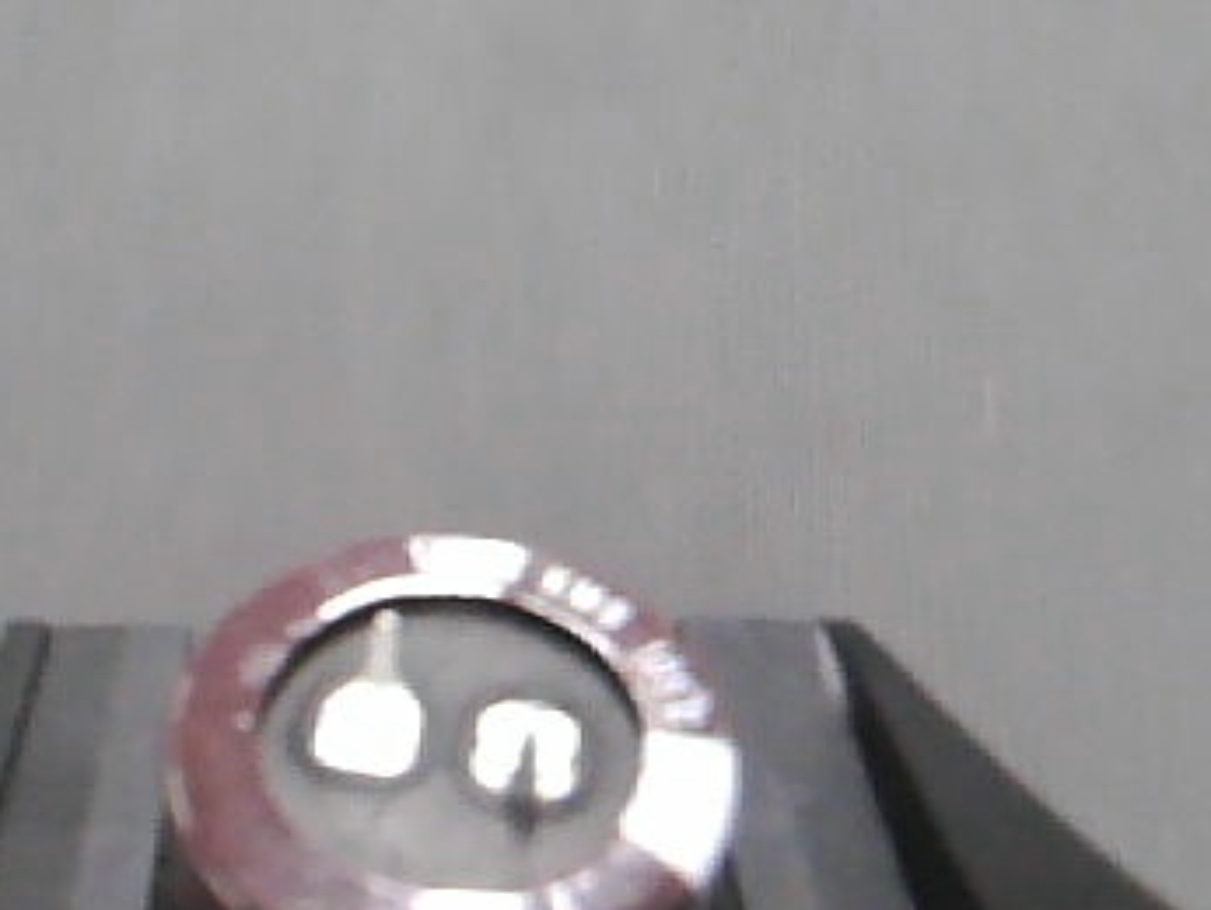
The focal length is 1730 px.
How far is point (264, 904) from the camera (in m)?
0.083
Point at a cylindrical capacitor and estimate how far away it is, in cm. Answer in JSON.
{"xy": [449, 771], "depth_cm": 8.9}
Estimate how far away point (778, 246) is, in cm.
53.9
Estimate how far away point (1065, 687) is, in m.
0.436
